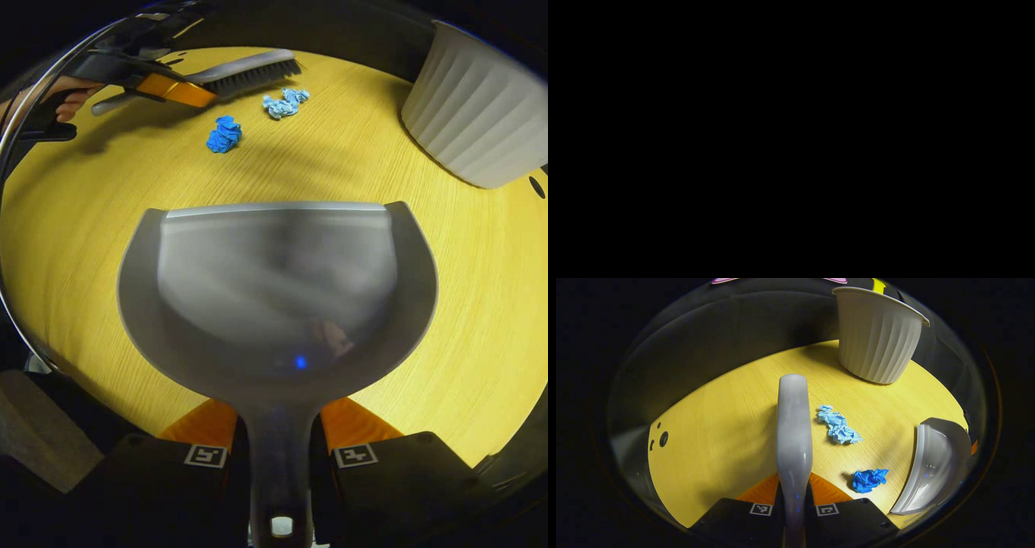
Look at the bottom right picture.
Query: Say the depth of the white ribbed garbage bin seen at (878,335).
Result: About 15.1 centimetres.
Query: distance from camera to point (778,351)?
Result: Around 36.1 centimetres.
Query: Please tell me the depth of the grey small broom seen at (793,429) as seen from the camera.
Result: 12.1 centimetres from the camera.
Query: Tell me how far into the scene the darker blue wad seen at (867,479) sits, measured from the camera.
Result: The camera is 12.5 centimetres from the darker blue wad seen at (867,479).
Query: Distance of the grey small broom seen at (793,429) relative to the light blue paper wad seen at (838,425)?
Result: ~9.6 centimetres
Query: Find the distance between the yellow desktop seen at (720,429) and the camera.
Result: About 21.4 centimetres.
Query: Camera distance of the light blue paper wad seen at (838,425)?
Result: Looks like 18.7 centimetres.
